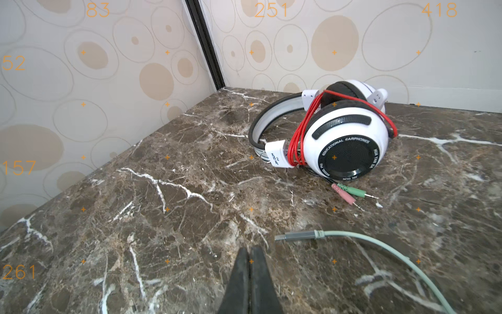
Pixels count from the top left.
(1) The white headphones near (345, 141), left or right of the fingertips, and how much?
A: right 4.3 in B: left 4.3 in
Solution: A
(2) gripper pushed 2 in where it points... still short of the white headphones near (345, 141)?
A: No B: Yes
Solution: B
